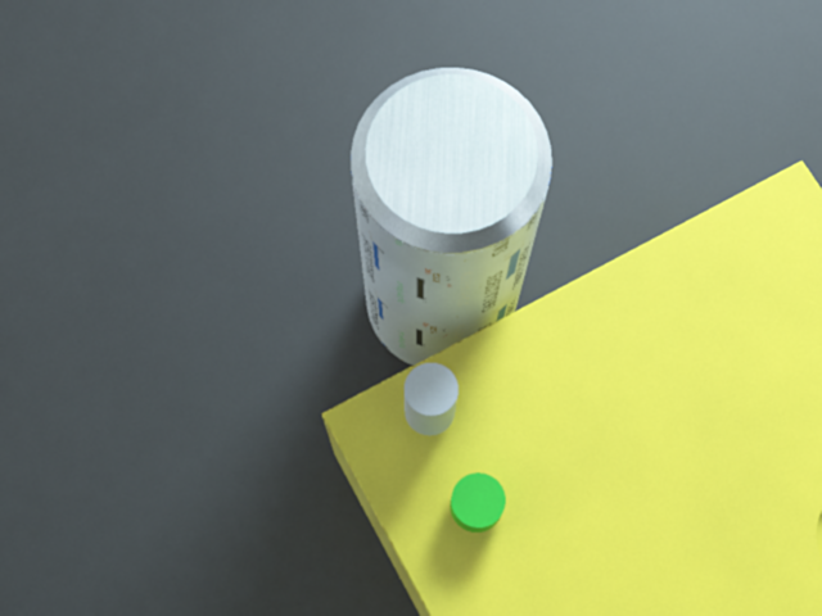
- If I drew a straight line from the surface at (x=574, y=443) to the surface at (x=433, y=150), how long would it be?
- Around 102mm
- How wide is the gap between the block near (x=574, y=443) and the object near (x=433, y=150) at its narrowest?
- Around 4mm
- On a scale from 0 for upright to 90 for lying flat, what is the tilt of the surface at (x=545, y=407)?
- Around 90 degrees
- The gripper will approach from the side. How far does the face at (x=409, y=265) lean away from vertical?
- Around 0 degrees
